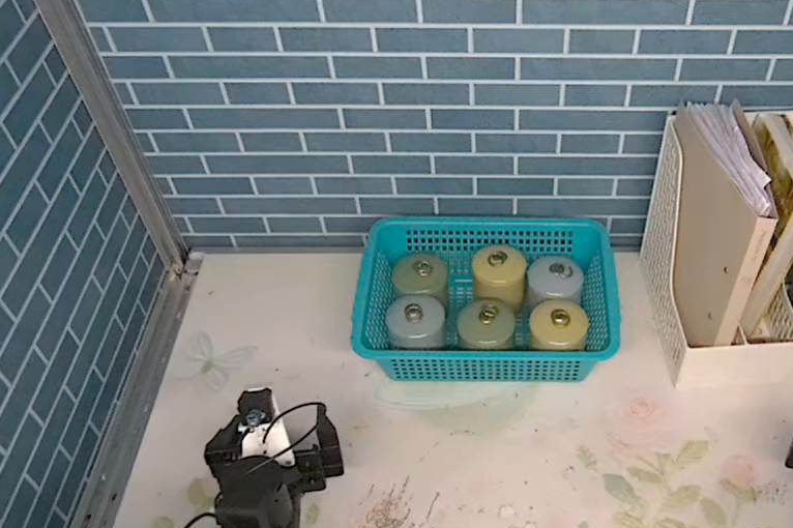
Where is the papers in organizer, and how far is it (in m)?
(723, 130), 0.963 m
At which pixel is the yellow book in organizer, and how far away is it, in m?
(786, 198), 0.943 m
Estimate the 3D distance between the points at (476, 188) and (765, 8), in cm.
47.2
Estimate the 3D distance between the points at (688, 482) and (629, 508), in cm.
8.5
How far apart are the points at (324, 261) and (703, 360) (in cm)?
63.6
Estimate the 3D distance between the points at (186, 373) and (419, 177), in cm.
44.3
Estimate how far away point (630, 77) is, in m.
1.033
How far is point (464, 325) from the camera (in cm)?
103.6
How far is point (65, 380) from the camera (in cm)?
97.6
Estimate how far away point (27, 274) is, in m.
0.901
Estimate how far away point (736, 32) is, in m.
0.986
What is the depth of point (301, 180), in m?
1.173
